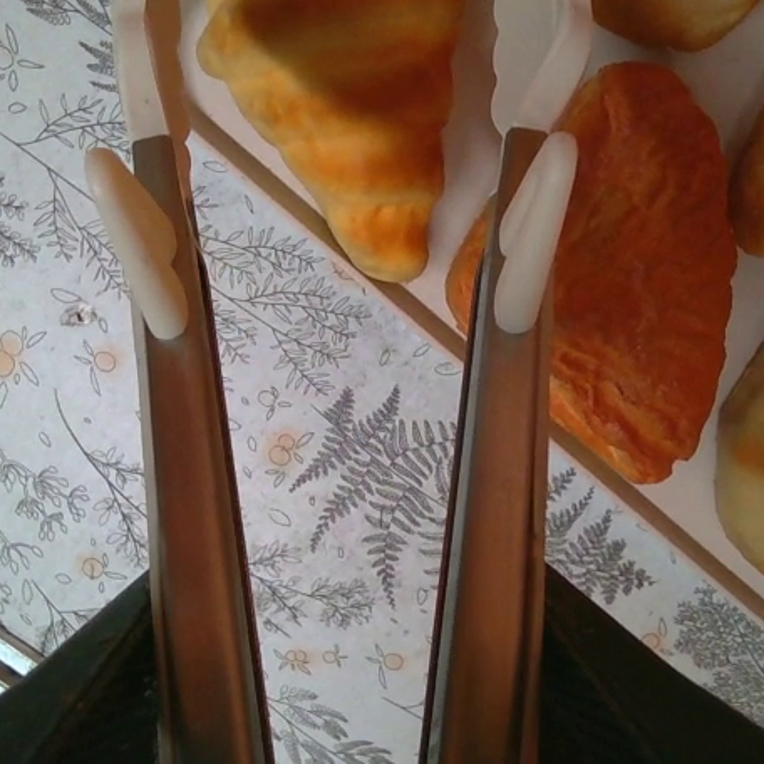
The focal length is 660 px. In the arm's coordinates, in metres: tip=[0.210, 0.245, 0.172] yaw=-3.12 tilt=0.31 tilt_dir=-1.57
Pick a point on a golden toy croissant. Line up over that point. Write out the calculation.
Golden toy croissant: pixel (337, 96)
Spot straight below the gripper: (336, 384)
Error right in the image ≈ 0.001 m
Error up in the image ≈ 0.096 m
Image right, in the arm's axes = (cos(yaw), sin(yaw)) = (cos(-3.12), sin(-3.12)) = (-1.000, -0.022)
Image up, in the arm's axes = (-sin(yaw), cos(yaw)) = (0.022, -1.000)
Move = error right × image right + error up × image up = 0.001 × (-1.000, -0.022) + 0.096 × (0.022, -1.000) = (0.001, -0.096) m
Target = tip + move = (0.210, 0.245) + (0.001, -0.096) = (0.211, 0.149) m
Length of the move = √(0.001² + (-0.096)²) = 0.096 m
Lined up to begin with (within 0.02 m)? 0.096 ≥ 0.02, so no
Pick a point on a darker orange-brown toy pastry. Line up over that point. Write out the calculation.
Darker orange-brown toy pastry: pixel (639, 280)
Spot straight below the gripper: (336, 384)
Error right in the image ≈ 0.095 m
Error up in the image ≈ 0.040 m
Image right, in the arm's axes = (cos(yaw), sin(yaw)) = (cos(-3.12), sin(-3.12)) = (-1.000, -0.022)
Image up, in the arm's axes = (-sin(yaw), cos(yaw)) = (0.022, -1.000)
Move = error right × image right + error up × image up = 0.095 × (-1.000, -0.022) + 0.040 × (0.022, -1.000) = (-0.094, -0.042) m
Target = tip + move = (0.210, 0.245) + (-0.094, -0.042) = (0.116, 0.203) m
Length of the move = √((-0.094)² + (-0.042)²) = 0.103 m
Lined up to begin with (within 0.02 m)? 0.103 ≥ 0.02, so no
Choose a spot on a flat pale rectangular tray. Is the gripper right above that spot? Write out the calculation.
Flat pale rectangular tray: pixel (689, 503)
Spot straight below the gripper: (336, 384)
Error right in the image ≈ 0.143 m
Error up in the image ≈ -0.051 m
Image right, in the arm's axes = (cos(yaw), sin(yaw)) = (cos(-3.12), sin(-3.12)) = (-1.000, -0.022)
Image up, in the arm's axes = (-sin(yaw), cos(yaw)) = (0.022, -1.000)
Move = error right × image right + error up × image up = 0.143 × (-1.000, -0.022) + (-0.051) × (0.022, -1.000) = (-0.144, 0.048) m
Target = tip + move = (0.210, 0.245) + (-0.144, 0.048) = (0.066, 0.293) m
Length of the move = √((-0.144)² + 0.048²) = 0.152 m
Lined up (within 0.02 m)? 0.152 ≥ 0.02, so no
